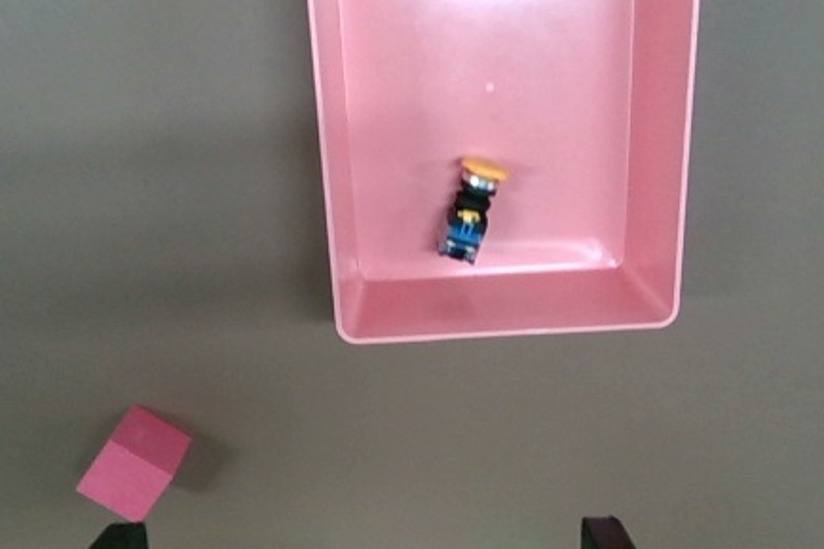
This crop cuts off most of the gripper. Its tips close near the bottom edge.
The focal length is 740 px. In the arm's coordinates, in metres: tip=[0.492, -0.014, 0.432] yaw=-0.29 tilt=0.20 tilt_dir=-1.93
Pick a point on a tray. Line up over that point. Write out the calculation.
Tray: pixel (319, 88)
Spot straight below the gripper: (401, 162)
Offset right in the picture ≈ -0.049 m
Offset up in the picture ≈ 0.067 m
Picture right, in the arm's axes = (cos(yaw), sin(yaw)) = (cos(-0.29), sin(-0.29)) = (0.958, -0.286)
Picture up, in the arm's axes = (-sin(yaw), cos(yaw)) = (0.286, 0.958)
Move = offset right * picture right + offset up * picture up = -0.049 * (0.958, -0.286) + 0.067 * (0.286, 0.958) = (-0.028, 0.078) m
New position = tip + move = (0.492, -0.014) + (-0.028, 0.078) = (0.464, 0.064) m
Length of the move = sqrt((-0.028)^2 + 0.078^2) = 0.083 m
Lined up before moving (within 0.02 m)? 0.083 >= 0.02, so no
